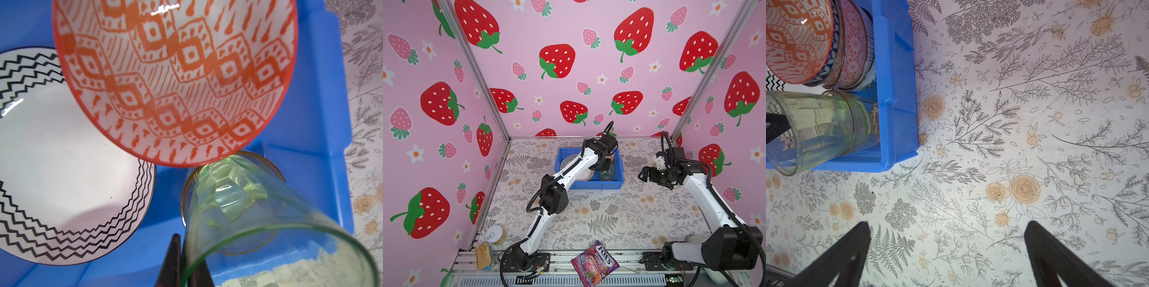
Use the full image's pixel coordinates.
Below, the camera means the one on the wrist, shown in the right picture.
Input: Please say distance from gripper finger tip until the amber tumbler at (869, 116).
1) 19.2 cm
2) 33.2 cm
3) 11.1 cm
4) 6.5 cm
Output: 1
